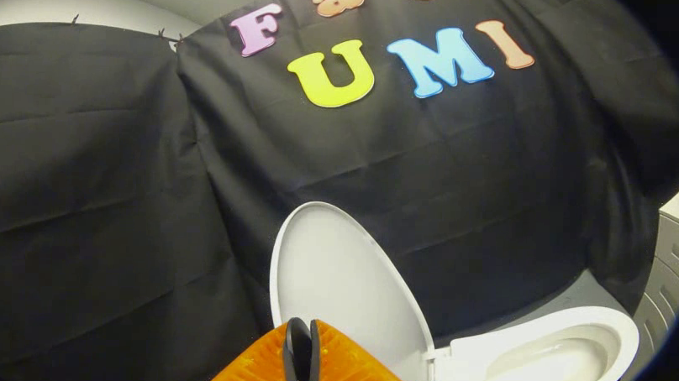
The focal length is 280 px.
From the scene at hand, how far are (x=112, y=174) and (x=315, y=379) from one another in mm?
961

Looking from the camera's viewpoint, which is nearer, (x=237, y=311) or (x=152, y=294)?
(x=152, y=294)

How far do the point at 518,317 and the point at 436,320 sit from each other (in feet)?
1.421

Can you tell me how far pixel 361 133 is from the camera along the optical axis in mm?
982

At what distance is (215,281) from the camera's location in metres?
0.904

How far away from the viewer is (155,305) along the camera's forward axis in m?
0.666

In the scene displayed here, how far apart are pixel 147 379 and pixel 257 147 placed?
104.8cm

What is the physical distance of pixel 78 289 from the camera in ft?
1.502

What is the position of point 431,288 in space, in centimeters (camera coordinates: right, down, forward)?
(38.2, 44.1, 100.5)

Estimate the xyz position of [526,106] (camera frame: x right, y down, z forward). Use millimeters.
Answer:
(784, -408, 899)

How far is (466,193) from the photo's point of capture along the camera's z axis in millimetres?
962

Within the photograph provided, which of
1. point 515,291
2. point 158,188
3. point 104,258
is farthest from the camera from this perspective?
point 515,291

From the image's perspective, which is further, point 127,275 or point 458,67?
point 458,67

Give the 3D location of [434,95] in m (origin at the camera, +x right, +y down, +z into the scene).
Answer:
(0.363, -0.413, 0.943)

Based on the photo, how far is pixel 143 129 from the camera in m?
0.835

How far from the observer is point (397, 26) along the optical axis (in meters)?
0.929

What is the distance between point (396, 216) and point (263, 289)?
0.637 metres

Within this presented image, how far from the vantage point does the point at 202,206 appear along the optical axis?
3.222ft

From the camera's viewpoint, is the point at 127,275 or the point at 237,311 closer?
the point at 127,275

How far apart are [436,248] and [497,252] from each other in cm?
28.0

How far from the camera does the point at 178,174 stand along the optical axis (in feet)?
3.042

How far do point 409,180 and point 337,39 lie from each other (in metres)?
0.705

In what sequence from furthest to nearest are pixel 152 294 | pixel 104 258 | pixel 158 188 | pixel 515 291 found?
pixel 515 291 → pixel 158 188 → pixel 152 294 → pixel 104 258
